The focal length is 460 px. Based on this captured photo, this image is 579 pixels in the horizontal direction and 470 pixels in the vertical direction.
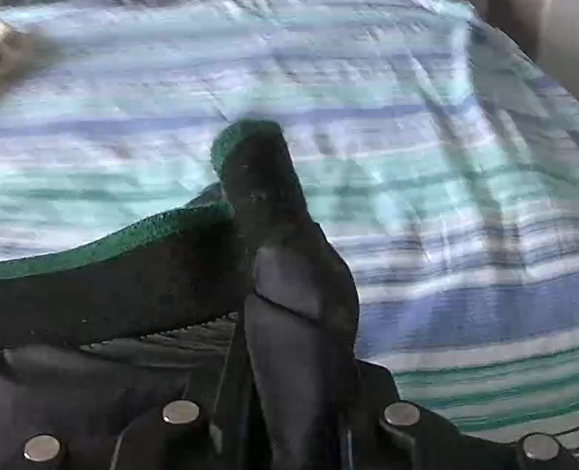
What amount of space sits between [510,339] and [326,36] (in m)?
0.667

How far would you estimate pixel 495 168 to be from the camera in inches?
16.98

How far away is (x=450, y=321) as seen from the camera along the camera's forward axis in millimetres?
318

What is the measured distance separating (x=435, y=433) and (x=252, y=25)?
2.941ft

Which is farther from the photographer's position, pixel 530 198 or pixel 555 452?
pixel 530 198

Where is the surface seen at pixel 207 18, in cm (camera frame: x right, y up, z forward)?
(-17.5, 45.8, 88.6)

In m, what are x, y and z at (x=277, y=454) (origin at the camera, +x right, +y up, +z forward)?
(-0.002, -0.041, 0.078)

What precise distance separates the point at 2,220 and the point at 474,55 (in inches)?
29.15

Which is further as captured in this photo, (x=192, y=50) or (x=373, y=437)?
(x=192, y=50)

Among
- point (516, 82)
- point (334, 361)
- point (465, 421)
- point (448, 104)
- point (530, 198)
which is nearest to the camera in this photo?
point (334, 361)

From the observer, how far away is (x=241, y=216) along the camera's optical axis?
0.367 ft

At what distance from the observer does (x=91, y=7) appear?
1037 millimetres

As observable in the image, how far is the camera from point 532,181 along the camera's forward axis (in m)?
0.409

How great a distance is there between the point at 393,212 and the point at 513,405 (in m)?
0.205

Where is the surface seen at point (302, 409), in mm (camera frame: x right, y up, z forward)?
(3, -33, 82)

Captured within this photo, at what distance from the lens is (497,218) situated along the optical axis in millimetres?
380

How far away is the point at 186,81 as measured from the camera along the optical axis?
66.5cm

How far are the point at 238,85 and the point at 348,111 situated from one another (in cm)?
17.9

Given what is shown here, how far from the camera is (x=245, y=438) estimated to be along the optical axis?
2.94 inches

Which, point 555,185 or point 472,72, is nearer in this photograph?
point 555,185

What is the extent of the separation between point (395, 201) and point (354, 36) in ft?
1.621

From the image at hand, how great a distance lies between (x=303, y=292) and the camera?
0.308 feet

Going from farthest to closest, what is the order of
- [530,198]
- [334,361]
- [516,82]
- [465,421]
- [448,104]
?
[516,82] → [448,104] → [530,198] → [465,421] → [334,361]
